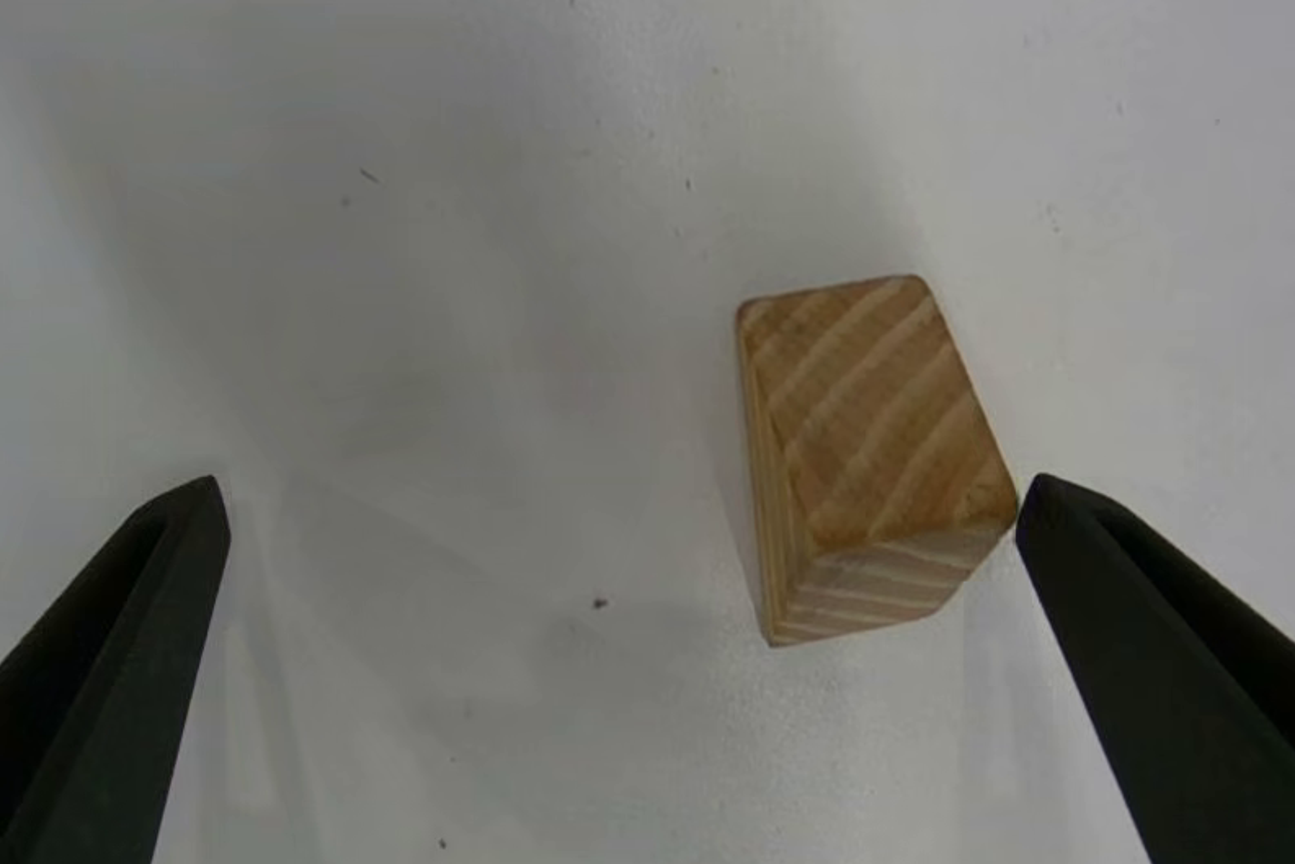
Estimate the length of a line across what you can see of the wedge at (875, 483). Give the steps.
Physical size ≈ 4.7 cm
Opposite edges: (843, 285), (898, 625)
Size in the image = √((898 − 843)² + (625 − 285)²) = 344 px
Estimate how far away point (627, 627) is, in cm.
14.7
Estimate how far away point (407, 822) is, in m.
0.15
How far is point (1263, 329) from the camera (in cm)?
14.4
